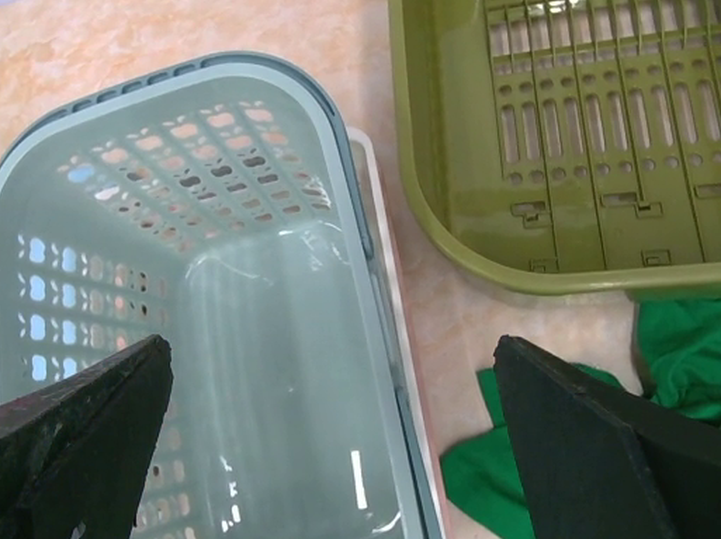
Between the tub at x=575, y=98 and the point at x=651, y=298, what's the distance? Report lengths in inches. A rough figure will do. 7
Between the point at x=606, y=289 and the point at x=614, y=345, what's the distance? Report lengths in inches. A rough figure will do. 7
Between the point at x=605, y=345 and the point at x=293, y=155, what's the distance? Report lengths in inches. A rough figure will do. 10
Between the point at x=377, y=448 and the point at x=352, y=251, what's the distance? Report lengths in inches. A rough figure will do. 7
